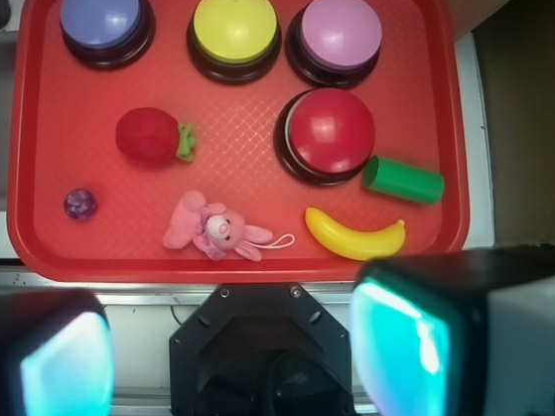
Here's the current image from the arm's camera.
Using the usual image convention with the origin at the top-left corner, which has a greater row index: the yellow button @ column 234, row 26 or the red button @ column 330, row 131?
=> the red button
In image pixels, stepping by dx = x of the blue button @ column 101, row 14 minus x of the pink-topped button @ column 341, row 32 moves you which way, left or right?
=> left
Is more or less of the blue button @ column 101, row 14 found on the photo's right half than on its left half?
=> less
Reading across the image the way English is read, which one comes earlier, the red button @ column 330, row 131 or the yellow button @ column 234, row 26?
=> the yellow button
